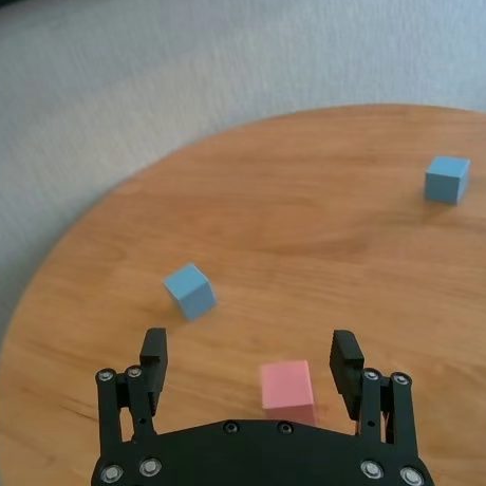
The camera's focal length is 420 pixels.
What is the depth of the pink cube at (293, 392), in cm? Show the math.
True span: about 3.1 cm
Edges: (261, 395), (312, 391)
Apparent span = sqrt((312 - 261)^2 + (395 - 391)^2) = 51 px
Depth = focal length * true span / apparent span = 420 * 3.1 / 51 = 25.5 cm
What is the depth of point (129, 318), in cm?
37.3
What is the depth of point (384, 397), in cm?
14.0
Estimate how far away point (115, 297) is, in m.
0.399
